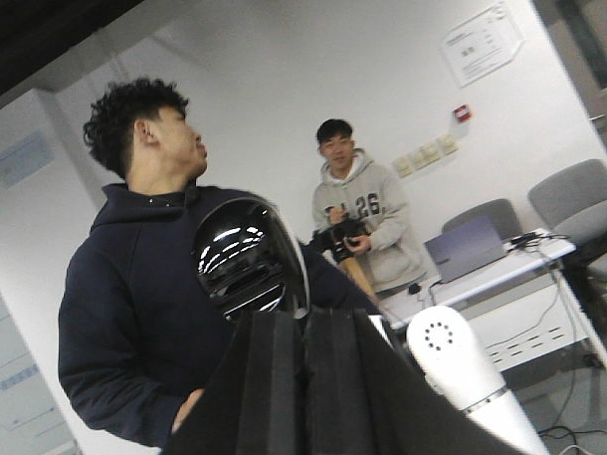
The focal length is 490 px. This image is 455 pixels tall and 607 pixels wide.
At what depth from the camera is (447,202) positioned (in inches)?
135.15

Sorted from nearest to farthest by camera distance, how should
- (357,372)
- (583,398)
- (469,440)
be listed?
(469,440) < (357,372) < (583,398)

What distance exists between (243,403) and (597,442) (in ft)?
8.052

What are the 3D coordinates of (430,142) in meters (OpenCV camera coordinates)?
(0.883, -0.591, 3.425)

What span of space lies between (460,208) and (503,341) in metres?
1.368

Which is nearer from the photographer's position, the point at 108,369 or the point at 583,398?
the point at 108,369

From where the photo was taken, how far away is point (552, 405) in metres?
2.421

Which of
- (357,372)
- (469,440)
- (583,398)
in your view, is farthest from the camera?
(583,398)

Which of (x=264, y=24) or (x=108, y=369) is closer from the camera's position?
(x=108, y=369)

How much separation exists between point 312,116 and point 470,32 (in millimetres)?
1202

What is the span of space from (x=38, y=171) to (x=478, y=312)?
9.739ft

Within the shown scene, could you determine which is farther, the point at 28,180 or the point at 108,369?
the point at 28,180

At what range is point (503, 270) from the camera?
2.205m

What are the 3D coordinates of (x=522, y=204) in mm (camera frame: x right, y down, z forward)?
(1488, -156, 3360)

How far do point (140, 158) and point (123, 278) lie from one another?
0.266 metres

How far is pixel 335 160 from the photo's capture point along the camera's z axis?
269.6 centimetres

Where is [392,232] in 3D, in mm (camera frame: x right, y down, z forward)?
(475, 27, 2632)

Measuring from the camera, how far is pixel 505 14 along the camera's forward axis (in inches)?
129.27

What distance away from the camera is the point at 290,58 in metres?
3.515

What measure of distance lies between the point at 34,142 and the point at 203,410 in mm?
3844

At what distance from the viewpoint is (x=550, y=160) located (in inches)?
130.42

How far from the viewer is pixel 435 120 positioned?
340.9 centimetres

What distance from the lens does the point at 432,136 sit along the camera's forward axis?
11.222 feet
